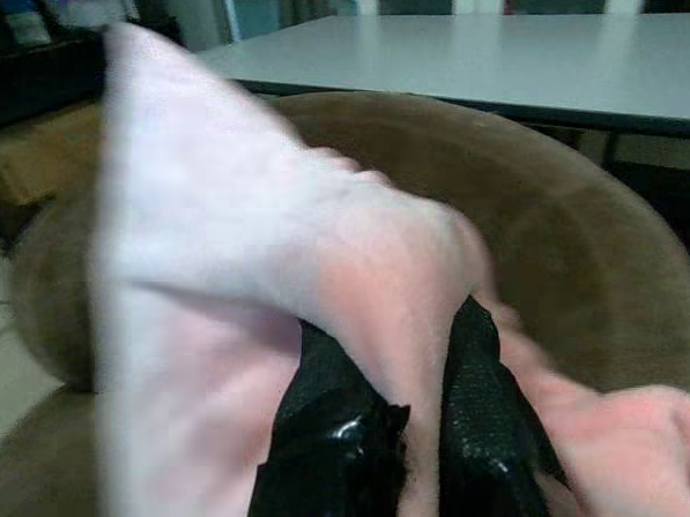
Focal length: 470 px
The point at x=562, y=166 sits 46.4 cm from the camera.
Measured point to point, the point at x=279, y=264 and the point at x=186, y=371 are 5.0 cm apart.
The distance between the lens and the point at x=272, y=259 is 8.3 cm.
Between the point at x=555, y=275 and the point at x=186, y=371, the one lying at greater depth is the point at x=555, y=275.
The point at x=633, y=291 sits 35.9 cm from the camera.
The estimated depth of the point at x=279, y=264 from the camera is 7.9 cm.
